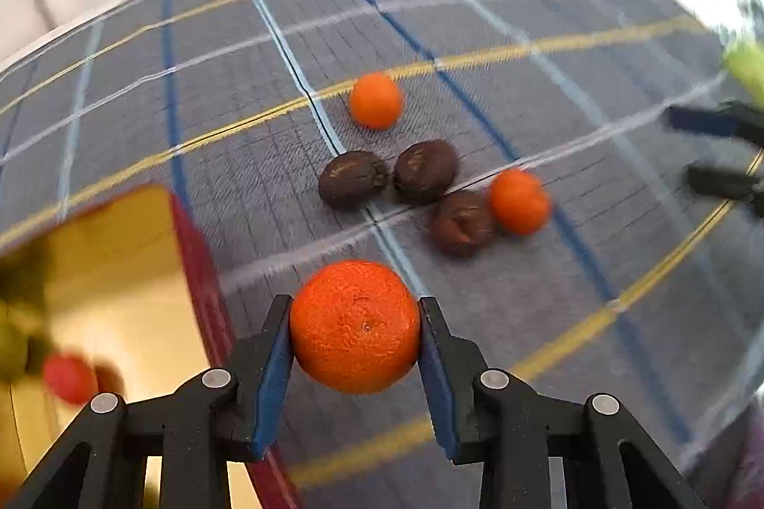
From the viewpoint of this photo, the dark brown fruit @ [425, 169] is 205 mm away.
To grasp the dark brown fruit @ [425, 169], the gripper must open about 35 mm.
